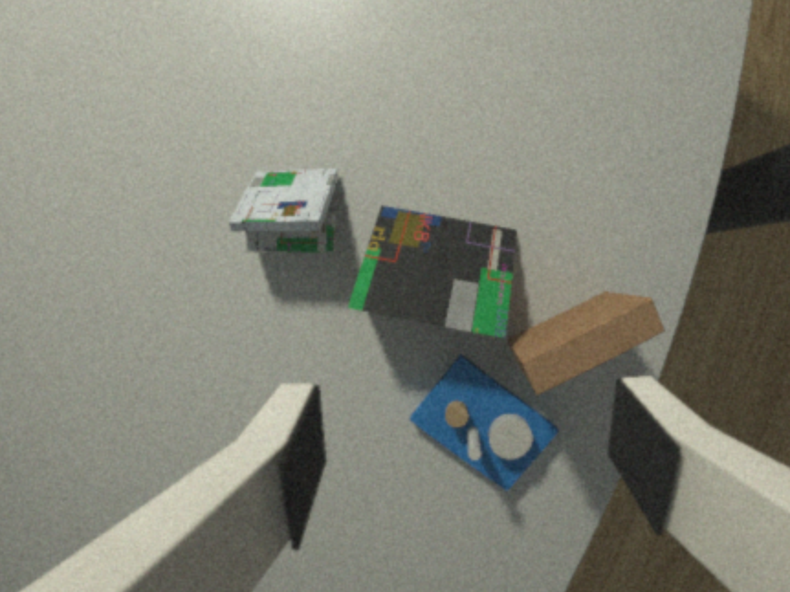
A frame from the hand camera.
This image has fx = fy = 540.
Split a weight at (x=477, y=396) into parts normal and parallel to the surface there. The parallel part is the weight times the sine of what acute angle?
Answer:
1 degree
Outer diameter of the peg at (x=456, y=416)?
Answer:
1.7 cm
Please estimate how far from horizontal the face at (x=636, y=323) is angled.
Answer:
0 degrees
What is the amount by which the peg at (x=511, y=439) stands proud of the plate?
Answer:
1.5 cm
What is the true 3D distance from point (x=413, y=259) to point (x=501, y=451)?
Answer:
16.3 cm
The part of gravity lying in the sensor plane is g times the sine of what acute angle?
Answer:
7 degrees
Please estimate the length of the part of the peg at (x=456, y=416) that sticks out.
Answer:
1.6 cm
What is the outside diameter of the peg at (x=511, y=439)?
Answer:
3.3 cm
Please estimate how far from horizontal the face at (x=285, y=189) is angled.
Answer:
48 degrees
